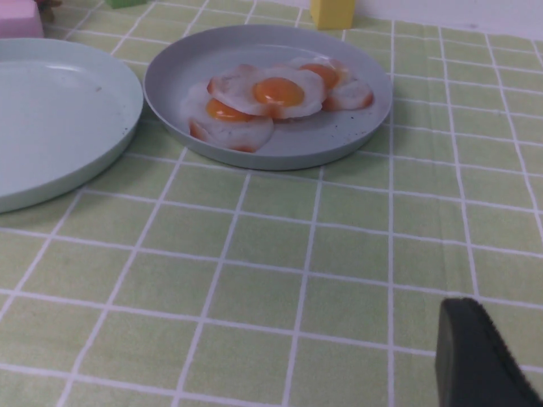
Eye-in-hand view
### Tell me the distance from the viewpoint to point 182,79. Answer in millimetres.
Around 413 millimeters.

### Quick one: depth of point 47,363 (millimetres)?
Looks like 243 millimeters.

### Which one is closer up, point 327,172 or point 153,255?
It looks like point 153,255 is nearer.

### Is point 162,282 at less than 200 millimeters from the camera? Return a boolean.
false

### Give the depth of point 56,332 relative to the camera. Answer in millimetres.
Roughly 255 millimeters from the viewpoint.

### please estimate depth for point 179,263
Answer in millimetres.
It's 287 millimeters away.

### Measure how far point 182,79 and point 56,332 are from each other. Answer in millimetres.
roughly 227 millimeters

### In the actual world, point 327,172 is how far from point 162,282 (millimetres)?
Estimated: 134 millimeters.

